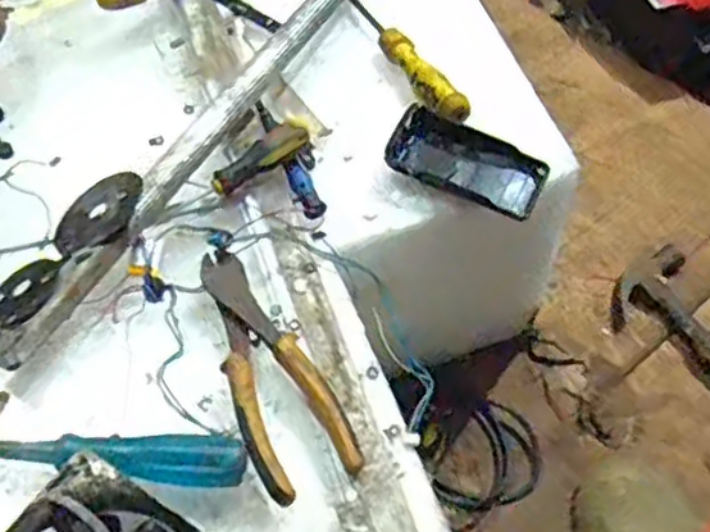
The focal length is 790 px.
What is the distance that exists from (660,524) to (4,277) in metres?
0.581

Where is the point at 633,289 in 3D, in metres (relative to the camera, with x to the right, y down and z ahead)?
(0.308, 0.025, 0.877)

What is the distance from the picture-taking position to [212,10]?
0.687 metres

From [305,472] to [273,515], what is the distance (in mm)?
31

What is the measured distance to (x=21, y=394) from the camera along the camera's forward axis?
1.578 ft

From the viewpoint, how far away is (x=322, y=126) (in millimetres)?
631

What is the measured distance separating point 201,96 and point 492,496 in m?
0.470

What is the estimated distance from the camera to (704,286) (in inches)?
36.18

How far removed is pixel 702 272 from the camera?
0.930 m

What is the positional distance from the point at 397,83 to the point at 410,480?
328mm

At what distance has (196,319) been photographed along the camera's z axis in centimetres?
51.3

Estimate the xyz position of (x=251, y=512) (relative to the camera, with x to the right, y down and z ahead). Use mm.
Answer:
(-59, 141, 457)

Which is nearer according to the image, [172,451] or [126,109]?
[172,451]

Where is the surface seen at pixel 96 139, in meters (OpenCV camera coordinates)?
(-0.202, -0.099, 0.607)

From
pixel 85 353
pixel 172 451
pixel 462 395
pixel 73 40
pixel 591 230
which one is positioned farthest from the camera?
pixel 591 230

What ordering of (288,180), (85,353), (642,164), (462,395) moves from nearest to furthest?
(85,353) < (288,180) < (462,395) < (642,164)

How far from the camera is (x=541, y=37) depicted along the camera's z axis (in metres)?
1.241

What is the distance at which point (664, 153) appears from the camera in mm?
1089

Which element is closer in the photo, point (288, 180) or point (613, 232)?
point (288, 180)

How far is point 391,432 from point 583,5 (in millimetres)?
972

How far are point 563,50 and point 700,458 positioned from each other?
25.36 inches

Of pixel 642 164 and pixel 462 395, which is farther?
pixel 642 164

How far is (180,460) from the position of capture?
1.452 ft
